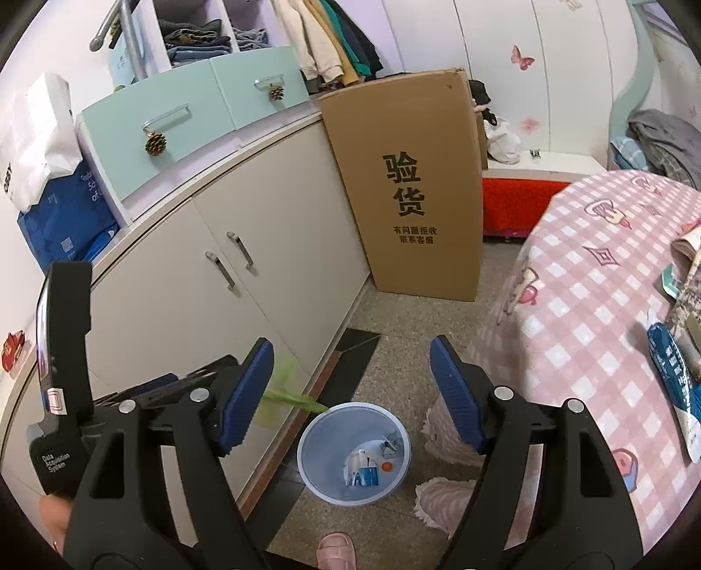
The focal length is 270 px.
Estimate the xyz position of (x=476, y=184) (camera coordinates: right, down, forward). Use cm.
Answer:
(36.7, -25.4, 71.4)

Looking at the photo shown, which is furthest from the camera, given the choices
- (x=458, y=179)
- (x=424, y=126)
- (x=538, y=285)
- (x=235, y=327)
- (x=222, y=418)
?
(x=458, y=179)

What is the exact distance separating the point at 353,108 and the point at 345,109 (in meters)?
0.026

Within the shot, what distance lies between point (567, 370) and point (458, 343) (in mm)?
857

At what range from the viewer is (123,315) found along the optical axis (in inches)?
13.46

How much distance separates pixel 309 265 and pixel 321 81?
70.0cm

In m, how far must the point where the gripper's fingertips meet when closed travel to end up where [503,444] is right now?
0.087

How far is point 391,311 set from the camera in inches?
42.68

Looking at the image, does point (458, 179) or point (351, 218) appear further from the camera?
point (351, 218)

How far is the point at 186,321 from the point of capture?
1.524ft

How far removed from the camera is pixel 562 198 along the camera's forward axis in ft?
0.654

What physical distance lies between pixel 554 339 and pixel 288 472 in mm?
888

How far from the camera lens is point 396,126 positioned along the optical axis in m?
0.677

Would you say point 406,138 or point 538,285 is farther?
point 406,138

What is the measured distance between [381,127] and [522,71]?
2.989ft

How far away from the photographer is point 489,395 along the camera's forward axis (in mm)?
72

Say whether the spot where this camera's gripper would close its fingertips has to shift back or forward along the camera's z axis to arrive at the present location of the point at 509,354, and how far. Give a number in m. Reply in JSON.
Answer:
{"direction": "forward", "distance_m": 0.024}

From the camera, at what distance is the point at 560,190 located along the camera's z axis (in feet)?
2.809

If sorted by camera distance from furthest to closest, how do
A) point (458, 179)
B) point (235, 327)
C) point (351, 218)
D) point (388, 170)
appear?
point (351, 218) → point (388, 170) → point (458, 179) → point (235, 327)

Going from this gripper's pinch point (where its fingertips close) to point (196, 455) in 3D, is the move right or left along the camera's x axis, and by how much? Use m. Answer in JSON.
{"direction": "left", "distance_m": 0.040}

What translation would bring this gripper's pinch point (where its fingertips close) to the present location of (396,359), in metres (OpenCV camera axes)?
(0.153, 0.278, 0.781)

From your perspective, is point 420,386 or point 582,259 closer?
point 582,259

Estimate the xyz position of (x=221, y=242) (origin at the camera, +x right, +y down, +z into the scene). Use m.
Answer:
(-0.283, -0.060, 0.532)

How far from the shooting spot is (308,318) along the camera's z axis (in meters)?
0.825

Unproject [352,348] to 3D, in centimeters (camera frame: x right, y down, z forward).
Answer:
(0.0, 29.8, 99.6)

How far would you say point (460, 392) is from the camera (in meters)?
0.079

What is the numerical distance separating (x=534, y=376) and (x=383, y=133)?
2.477ft
